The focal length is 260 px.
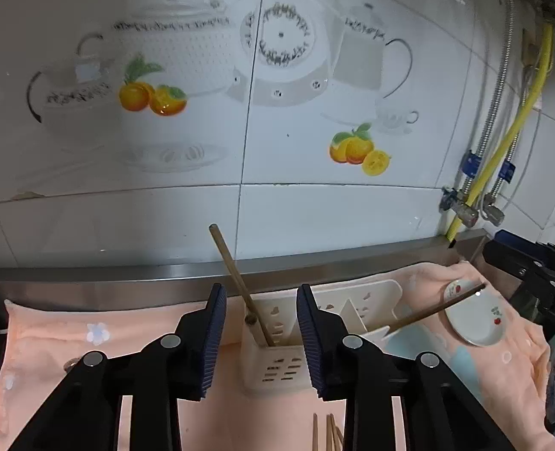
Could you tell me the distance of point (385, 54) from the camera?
239 millimetres

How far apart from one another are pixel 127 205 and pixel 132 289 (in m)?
0.109

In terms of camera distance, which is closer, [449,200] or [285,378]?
[285,378]

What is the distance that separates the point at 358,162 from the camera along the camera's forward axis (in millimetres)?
316

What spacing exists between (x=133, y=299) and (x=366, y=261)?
34.6 cm

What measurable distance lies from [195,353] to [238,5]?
26.0 centimetres

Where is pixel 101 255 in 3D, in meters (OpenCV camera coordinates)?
(-0.219, 0.039, 0.276)

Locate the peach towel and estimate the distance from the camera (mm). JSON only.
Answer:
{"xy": [259, 440], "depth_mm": 240}

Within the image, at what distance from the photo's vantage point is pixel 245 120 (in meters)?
0.245

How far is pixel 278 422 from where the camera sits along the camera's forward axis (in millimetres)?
264

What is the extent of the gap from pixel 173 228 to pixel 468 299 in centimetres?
61.2

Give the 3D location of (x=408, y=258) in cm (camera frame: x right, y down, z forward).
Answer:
(24.4, 6.0, 44.3)

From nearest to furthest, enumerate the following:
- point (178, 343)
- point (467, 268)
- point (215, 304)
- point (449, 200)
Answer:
point (178, 343), point (215, 304), point (449, 200), point (467, 268)

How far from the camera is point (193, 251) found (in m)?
0.317

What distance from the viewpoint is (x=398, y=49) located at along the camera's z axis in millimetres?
237

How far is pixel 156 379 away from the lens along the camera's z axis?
6.1 centimetres

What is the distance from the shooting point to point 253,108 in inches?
9.43

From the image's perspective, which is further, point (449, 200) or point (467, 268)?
point (467, 268)
